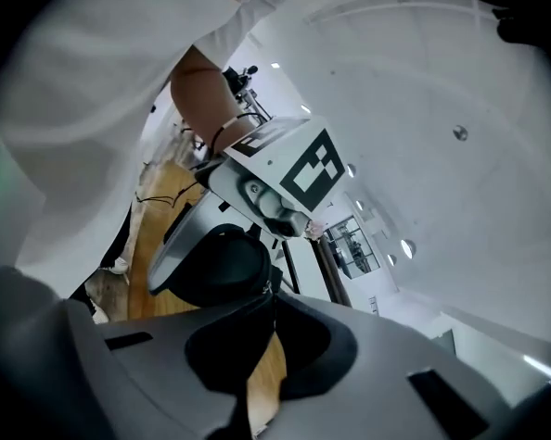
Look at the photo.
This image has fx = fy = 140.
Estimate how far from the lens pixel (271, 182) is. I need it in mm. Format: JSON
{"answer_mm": 113}

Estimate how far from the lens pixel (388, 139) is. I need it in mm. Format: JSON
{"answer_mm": 2664}

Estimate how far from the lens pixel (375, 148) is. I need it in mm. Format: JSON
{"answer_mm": 3379}

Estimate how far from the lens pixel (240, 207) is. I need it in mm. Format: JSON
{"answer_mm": 127}

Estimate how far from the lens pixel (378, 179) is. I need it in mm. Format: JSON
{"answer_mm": 4081}

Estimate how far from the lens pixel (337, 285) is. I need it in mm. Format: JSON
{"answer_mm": 569}

